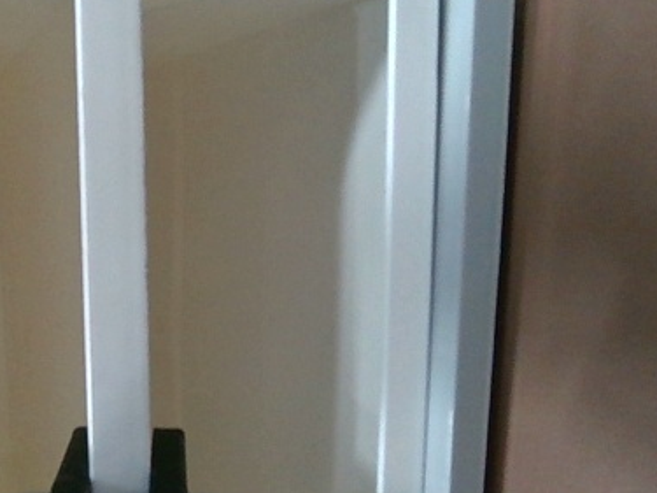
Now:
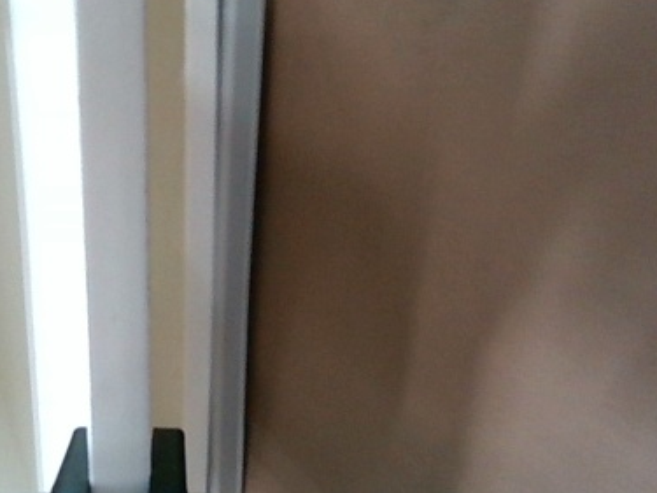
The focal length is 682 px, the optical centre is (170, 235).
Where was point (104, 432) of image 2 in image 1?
moved
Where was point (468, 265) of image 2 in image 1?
out of view
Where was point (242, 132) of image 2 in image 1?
[477, 217]
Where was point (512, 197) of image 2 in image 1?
out of view
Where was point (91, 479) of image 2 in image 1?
moved
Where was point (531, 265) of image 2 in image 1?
out of view
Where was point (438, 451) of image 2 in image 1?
out of view
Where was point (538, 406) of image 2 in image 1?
out of view
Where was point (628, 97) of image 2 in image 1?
out of view
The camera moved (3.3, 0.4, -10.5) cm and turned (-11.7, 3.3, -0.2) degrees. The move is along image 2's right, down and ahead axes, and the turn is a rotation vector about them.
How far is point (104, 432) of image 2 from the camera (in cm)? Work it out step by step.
Same point in image 1: it moved, so can't triangulate
Depth ~ 13.2 cm
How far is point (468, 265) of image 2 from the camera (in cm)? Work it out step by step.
Same point in image 1: out of view, so can't triangulate
Depth ~ 17.1 cm
